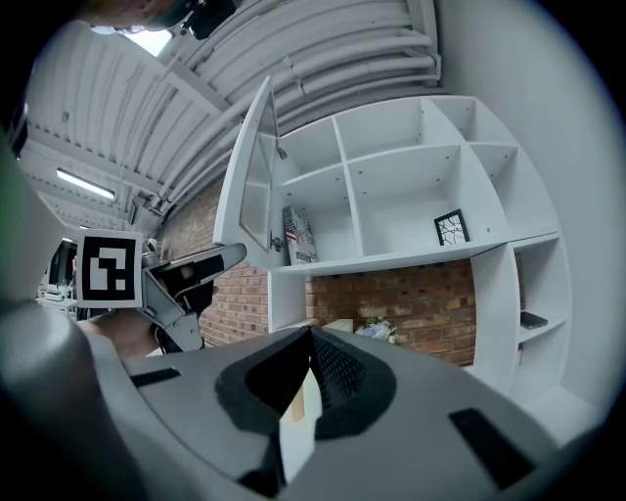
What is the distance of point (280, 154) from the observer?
585 mm

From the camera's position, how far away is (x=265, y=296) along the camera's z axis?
79.9 centimetres

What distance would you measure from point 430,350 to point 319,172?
0.807 m

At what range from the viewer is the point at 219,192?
1.303 m

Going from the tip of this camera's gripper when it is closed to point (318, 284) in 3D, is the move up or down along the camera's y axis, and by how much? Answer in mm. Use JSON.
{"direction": "down", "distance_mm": 107}

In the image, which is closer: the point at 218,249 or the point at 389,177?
the point at 218,249

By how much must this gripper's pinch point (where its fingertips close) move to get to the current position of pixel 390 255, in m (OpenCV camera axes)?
(0.187, -0.041, 0.219)

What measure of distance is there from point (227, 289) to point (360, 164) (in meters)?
1.074

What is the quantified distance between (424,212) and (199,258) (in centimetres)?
70.2

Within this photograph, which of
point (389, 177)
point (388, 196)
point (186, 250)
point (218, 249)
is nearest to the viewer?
point (218, 249)

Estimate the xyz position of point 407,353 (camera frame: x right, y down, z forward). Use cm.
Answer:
(4.9, 5.4, 6.1)

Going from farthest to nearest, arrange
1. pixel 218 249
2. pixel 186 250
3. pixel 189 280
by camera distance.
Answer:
1. pixel 186 250
2. pixel 218 249
3. pixel 189 280

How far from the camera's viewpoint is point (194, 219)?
56.66 inches

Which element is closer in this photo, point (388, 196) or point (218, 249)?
point (218, 249)

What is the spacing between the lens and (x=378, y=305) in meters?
0.567

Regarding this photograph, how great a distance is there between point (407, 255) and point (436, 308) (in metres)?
0.385

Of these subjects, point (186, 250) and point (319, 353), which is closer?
point (319, 353)

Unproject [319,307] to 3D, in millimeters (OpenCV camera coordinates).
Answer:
(24, 267, 666)

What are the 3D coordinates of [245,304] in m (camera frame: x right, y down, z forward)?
(-0.426, 0.337, 0.845)

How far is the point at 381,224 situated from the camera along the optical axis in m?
0.572

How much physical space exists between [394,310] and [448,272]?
0.902ft

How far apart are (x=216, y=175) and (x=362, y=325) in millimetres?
2032

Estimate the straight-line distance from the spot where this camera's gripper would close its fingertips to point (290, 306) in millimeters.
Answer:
442

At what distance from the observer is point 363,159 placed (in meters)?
0.404

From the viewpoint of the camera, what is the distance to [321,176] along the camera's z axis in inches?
18.71

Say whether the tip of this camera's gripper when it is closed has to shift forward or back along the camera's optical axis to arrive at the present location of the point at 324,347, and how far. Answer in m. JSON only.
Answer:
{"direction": "back", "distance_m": 0.019}

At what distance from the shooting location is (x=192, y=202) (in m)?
1.624
